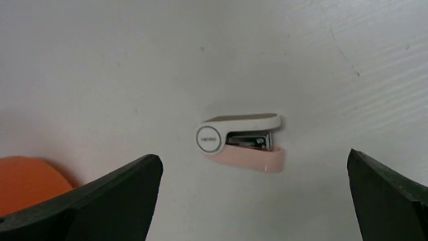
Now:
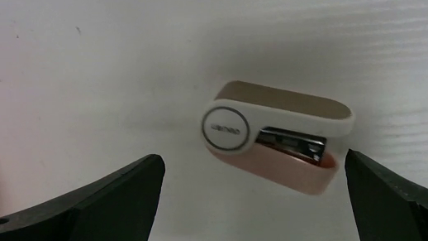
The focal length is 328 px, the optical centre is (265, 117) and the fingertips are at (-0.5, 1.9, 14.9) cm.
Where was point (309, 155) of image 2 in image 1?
[258, 146]
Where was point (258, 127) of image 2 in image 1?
[224, 134]
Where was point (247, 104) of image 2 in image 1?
[217, 122]
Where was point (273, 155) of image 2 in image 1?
[238, 150]
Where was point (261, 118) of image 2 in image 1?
[225, 127]
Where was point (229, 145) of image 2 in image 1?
[212, 148]
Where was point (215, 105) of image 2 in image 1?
[201, 126]
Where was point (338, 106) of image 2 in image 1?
[271, 114]
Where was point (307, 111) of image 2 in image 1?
[250, 118]
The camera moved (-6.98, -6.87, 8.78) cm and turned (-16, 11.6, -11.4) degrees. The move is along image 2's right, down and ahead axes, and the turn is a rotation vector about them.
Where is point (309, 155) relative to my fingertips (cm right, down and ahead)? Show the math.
In image 1: (258, 146)
Lens distortion: small
Corrected for the turn = (258, 146) rotated by (16, -11.6, 11.4) degrees = (193, 44)
Parallax in x = 193 − 309 = -116 px
Pixels from centre = 193 − 265 = -72 px
Depth = (focal length × move right − pixels from centre × move ahead) / parallax = (328 × (-6.98) − (-72) × 8.78) / (-116) = (-2289.44 − (-632.16)) / (-116) = -1657.28 / (-116) = 14.3 cm
Right of the camera = (x − centre x) × depth / focal length = (309 − 265) × 14.3 / 328 = 1.9 cm
Down from the camera = (y − centre y) × depth / focal length = (155 − 117) × 14.3 / 328 = 1.7 cm
Offset = (right, down, depth) − fingertips = (1.9, 1.7, 14.3) − (-0.5, 1.9, 14.9) = (2.4, -0.2, -0.6) cm
Between the fingers? maybe
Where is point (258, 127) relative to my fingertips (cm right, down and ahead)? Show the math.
In image 1: (224, 134)
Lens distortion: small
Corrected for the turn = (224, 134) rotated by (16, -11.6, 11.4) degrees = (158, 24)
Parallax in y = 24 − 127 = -103 px
Pixels from centre = 24 − 117 = -93 px
Depth = (focal length × move down − pixels from centre × move ahead) / parallax = (328 × (-6.87) − (-93) × 8.78) / (-103) = (-2253.36 − (-816.54)) / (-103) = -1436.82 / (-103) = 13.9 cm
Right of the camera = (x − centre x) × depth / focal length = (258 − 265) × 13.9 / 328 = -0.3 cm
Down from the camera = (y − centre y) × depth / focal length = (127 − 117) × 13.9 / 328 = 0.4 cm
Offset = (right, down, depth) − fingertips = (-0.3, 0.4, 13.9) − (-0.5, 1.9, 14.9) = (0.2, -1.5, -1.0) cm
Between the fingers? maybe
